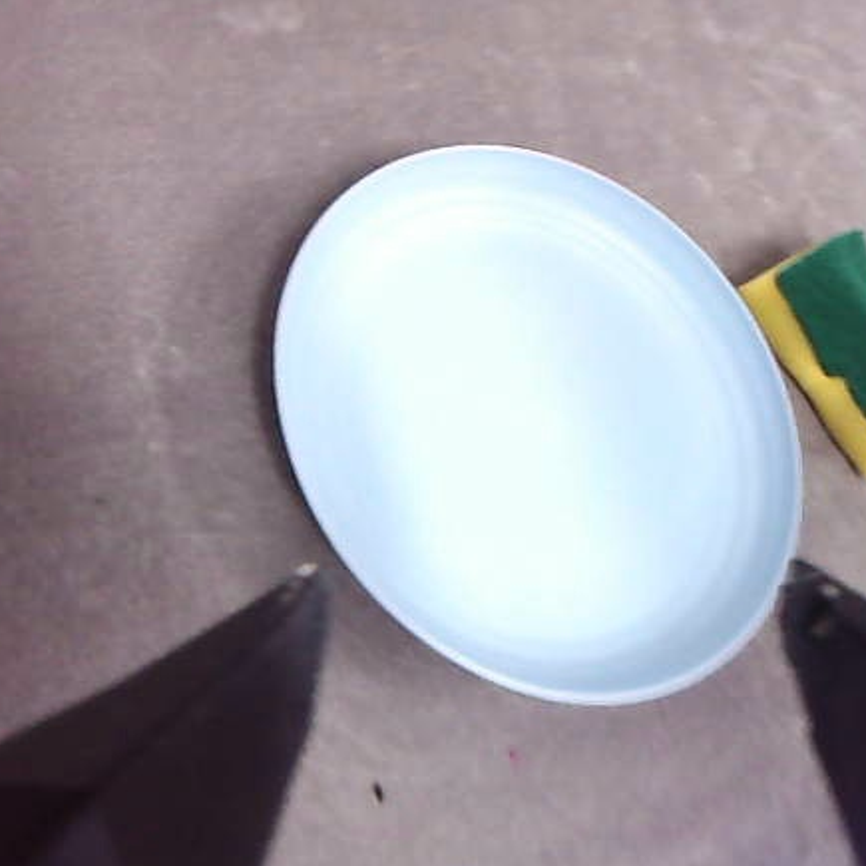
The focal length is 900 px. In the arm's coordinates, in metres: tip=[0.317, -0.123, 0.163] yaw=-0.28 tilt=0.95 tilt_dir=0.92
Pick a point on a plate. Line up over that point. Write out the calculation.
Plate: pixel (532, 417)
Where the gripper would land: (307, 747)
Offset right in the picture ≈ 0.064 m
Offset up in the picture ≈ 0.116 m
Picture right, in the arm's axes = (cos(yaw), sin(yaw)) = (cos(-0.28), sin(-0.28)) = (0.961, -0.276)
Picture up, in the arm's axes = (-sin(yaw), cos(yaw)) = (0.276, 0.961)
Move = offset right * picture right + offset up * picture up = 0.064 * (0.961, -0.276) + 0.116 * (0.276, 0.961) = (0.094, 0.094) m
New position = tip + move = (0.317, -0.123) + (0.094, 0.094) = (0.411, -0.029) m
Distance to move = sqrt(0.094^2 + 0.094^2) = 0.133 m
Lined up before the move (within 0.02 m)? 0.133 >= 0.02, so no
